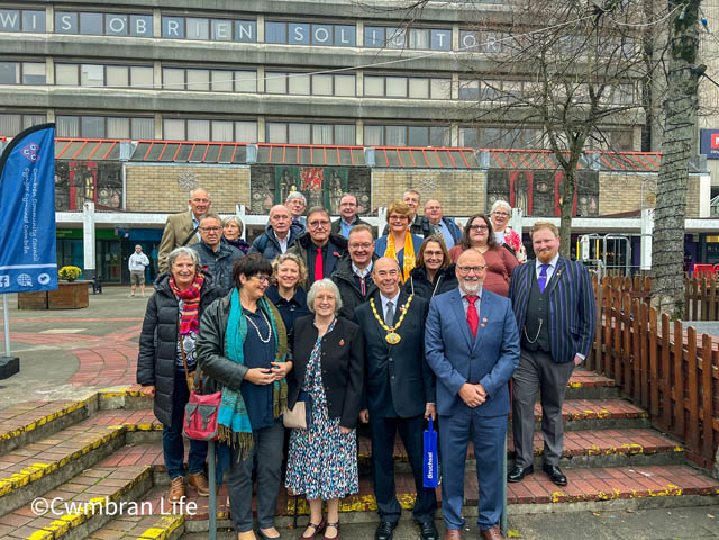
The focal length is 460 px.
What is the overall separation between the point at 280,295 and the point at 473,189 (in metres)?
21.5

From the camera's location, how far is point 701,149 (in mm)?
34875

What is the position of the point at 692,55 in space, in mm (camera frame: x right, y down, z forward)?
(4663, -2996, 6461)

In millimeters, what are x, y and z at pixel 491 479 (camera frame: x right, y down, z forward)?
(947, 1504, 3312)

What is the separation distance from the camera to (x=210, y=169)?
2294cm

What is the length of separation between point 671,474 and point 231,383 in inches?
153

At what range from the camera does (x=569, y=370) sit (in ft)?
12.8

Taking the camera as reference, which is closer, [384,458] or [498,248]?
[384,458]

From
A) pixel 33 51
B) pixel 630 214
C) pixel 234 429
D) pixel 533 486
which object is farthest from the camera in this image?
pixel 33 51

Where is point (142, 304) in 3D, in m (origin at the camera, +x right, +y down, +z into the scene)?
(-6.53, 1.03, 13.87)

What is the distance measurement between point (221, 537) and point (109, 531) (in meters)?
0.78

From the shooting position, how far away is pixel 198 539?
11.3 feet

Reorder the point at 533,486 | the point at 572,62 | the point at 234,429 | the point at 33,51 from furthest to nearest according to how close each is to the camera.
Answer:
the point at 33,51, the point at 572,62, the point at 533,486, the point at 234,429

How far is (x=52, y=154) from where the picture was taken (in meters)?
5.61

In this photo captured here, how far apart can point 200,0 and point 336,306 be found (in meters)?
32.5

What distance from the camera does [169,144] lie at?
24.4 meters

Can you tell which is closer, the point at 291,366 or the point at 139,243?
the point at 291,366

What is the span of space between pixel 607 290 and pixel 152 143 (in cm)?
2447

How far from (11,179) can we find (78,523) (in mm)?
4178

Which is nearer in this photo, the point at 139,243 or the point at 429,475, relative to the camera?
the point at 429,475

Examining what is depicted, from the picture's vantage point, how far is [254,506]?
11.7 ft

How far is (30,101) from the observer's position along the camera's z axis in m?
28.0

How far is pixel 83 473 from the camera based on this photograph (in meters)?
3.73
